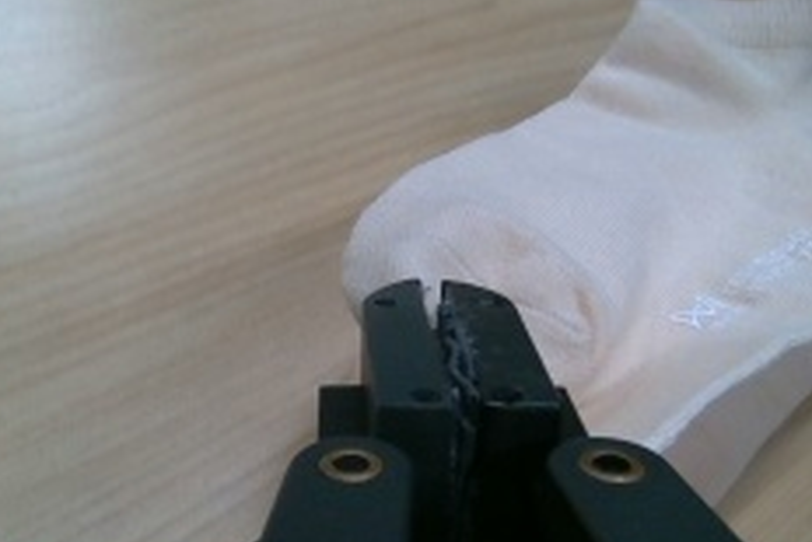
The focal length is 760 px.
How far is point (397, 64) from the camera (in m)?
0.243
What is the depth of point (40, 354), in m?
0.157
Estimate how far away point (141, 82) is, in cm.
21.2
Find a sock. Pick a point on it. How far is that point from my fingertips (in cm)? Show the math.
Where the fingertips would meet: at (422, 386), depth ≈ 11.4 cm
Sock: at (687, 218), depth ≈ 15.5 cm
Forward = object depth − fingertip depth = 15.5 − 11.4 = 4.1 cm
Right of the fingertips ≈ 5.8 cm
Down from the fingertips ≈ -3.2 cm
Distance = √(forward² + right² + down²) = √(4.1² + 5.8² + (-3.2)²) = 7.8 cm
